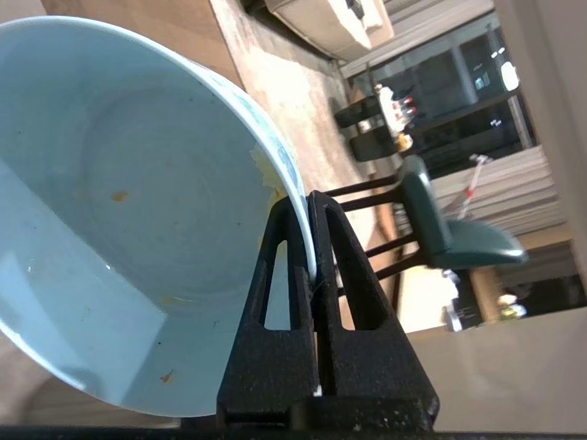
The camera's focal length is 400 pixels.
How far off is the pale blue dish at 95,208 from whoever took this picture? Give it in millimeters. Approximately 155 millimeters.
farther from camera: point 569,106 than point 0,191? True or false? True
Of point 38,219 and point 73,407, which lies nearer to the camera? The closer one is point 38,219.
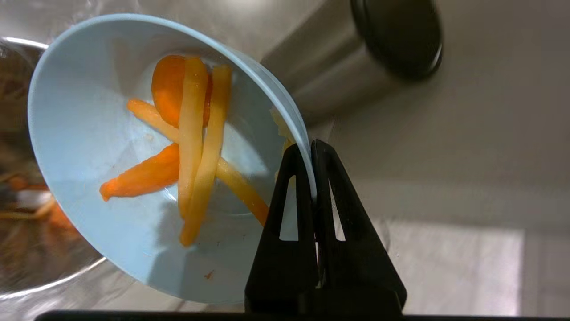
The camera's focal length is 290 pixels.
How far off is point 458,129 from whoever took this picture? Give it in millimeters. Approximately 414 millimeters.
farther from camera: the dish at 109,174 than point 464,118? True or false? False
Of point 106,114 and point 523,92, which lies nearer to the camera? The closer one is point 106,114.
